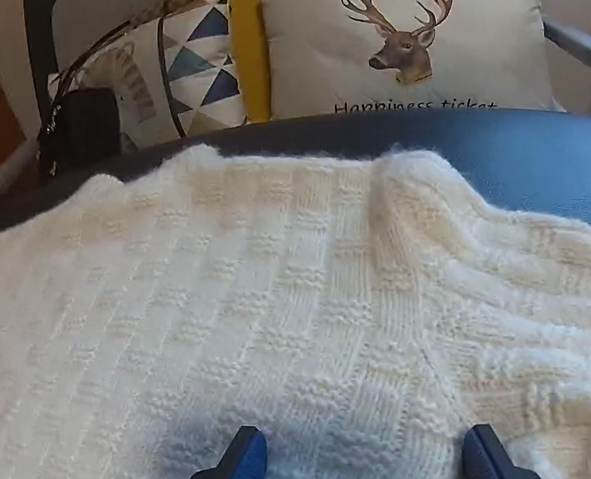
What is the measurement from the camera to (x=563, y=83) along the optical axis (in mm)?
951

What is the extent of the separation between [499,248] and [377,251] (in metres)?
0.05

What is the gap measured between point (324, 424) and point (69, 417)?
112mm

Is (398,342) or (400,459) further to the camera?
(398,342)

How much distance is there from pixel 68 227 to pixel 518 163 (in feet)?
0.97

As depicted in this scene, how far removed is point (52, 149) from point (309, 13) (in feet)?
1.90

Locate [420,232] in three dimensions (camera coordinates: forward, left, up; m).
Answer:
(0.159, -0.050, 0.004)

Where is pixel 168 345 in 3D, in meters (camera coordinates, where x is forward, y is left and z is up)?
(0.157, 0.054, -0.041)

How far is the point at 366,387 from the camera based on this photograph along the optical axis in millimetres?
119

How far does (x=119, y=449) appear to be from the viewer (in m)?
0.12

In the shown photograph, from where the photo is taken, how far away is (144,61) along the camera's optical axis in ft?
2.32

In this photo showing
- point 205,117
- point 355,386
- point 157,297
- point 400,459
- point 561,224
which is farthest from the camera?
point 205,117

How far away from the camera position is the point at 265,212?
20.4 cm

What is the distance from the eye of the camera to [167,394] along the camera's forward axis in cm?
13.8

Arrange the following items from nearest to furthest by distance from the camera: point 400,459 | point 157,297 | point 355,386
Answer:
point 400,459 < point 355,386 < point 157,297

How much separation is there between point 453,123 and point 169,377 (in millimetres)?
249

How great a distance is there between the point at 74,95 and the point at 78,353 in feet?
2.36

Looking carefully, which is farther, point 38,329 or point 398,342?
point 38,329

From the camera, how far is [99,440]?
12.8 cm

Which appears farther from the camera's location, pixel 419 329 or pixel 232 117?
pixel 232 117

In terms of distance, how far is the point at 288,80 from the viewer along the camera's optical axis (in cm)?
69.3

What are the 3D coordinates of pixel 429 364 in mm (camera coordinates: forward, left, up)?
(119, -43, -40)

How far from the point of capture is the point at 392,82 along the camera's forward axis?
632 mm
